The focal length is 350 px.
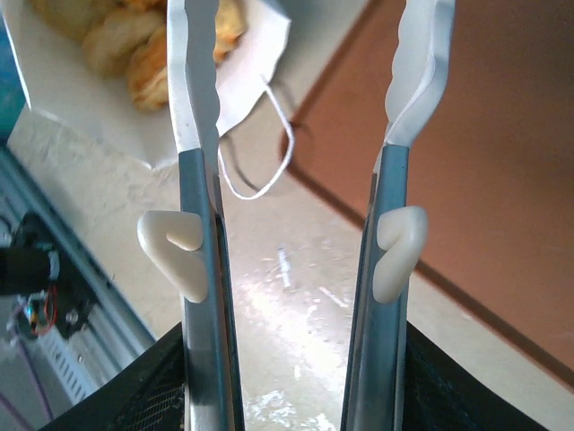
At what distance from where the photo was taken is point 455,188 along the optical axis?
248 mm

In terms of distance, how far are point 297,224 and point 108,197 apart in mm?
261

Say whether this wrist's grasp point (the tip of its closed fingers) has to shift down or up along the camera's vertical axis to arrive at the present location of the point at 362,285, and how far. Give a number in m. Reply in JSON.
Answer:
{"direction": "up", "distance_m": 0.017}

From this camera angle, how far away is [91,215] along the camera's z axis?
1.451ft

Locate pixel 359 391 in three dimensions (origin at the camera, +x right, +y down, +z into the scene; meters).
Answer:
(0.014, 0.036, 0.070)

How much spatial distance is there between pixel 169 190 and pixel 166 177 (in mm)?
17

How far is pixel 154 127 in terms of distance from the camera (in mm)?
377

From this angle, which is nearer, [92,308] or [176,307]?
[176,307]

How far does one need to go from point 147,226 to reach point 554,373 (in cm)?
25.1

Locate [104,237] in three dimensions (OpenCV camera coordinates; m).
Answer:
(-0.222, 0.029, 0.425)

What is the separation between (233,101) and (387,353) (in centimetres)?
32.6

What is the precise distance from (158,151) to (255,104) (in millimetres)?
119

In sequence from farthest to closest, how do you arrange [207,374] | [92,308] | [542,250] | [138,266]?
[92,308] → [138,266] → [542,250] → [207,374]

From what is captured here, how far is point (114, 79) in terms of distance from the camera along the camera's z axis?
0.35m

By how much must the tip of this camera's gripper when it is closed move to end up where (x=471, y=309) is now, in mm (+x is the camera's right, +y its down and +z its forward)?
(122, 31, 138)

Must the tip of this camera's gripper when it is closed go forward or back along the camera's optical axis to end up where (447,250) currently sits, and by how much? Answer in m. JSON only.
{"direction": "forward", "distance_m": 0.150}

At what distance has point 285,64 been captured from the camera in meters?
0.33

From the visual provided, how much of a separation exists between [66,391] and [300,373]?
0.32 metres

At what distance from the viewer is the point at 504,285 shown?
0.23m

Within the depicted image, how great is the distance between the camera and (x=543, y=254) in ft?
0.72

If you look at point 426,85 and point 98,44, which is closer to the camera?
point 426,85

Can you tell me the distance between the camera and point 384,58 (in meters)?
0.28

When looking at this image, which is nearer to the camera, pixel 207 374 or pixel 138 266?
pixel 207 374

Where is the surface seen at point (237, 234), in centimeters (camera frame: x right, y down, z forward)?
(-4.7, 2.0, 33.3)

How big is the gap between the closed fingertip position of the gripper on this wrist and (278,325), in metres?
0.21

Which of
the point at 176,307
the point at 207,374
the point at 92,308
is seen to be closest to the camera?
the point at 207,374

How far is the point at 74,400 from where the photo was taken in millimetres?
414
